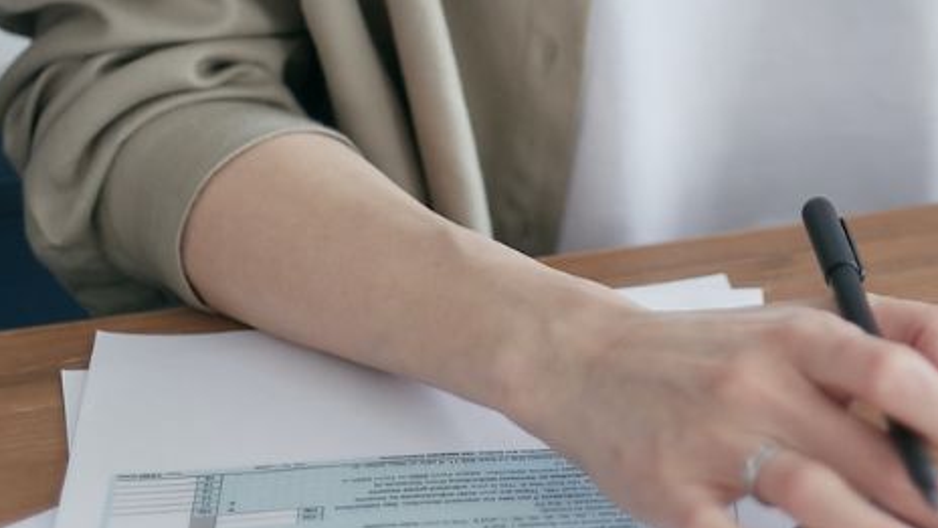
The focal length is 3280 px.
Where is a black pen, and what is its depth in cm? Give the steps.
Location: (864, 318)
Endpoints: (815, 197), (932, 504)
Span in the image = √((932 − 815)² + (504 − 197)²) = 329 px
Real span ≈ 9.2 cm
Depth = focal length × real span / span in the image = 3280 × 9.2 / 329 = 91.7 cm
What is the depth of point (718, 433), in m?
0.86
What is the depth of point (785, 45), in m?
1.24
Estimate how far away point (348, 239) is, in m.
0.98
